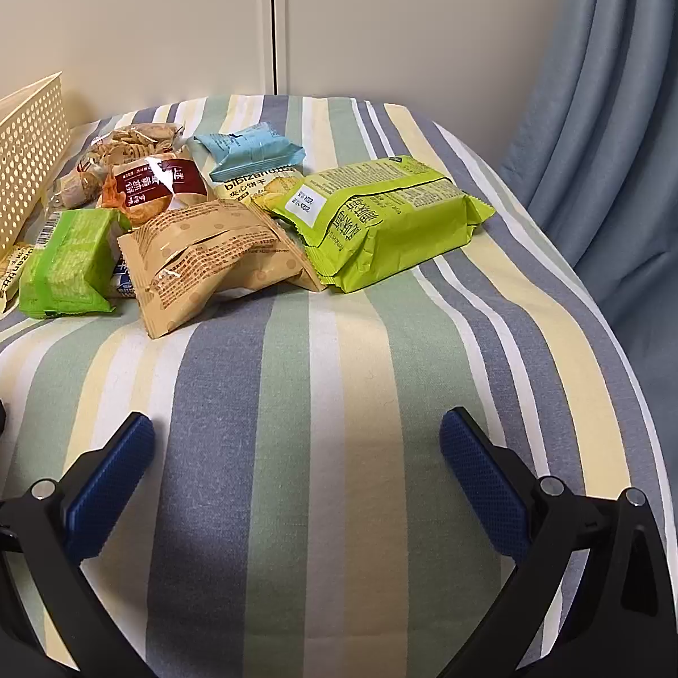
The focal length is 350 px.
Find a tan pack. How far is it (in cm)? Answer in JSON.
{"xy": [207, 257], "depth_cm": 16.0}
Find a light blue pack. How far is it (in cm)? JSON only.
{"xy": [253, 149], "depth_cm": 25.4}
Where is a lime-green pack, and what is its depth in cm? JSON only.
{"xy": [383, 224], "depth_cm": 18.1}
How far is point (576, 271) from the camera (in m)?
0.371
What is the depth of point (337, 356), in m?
0.130
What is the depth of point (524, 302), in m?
0.159
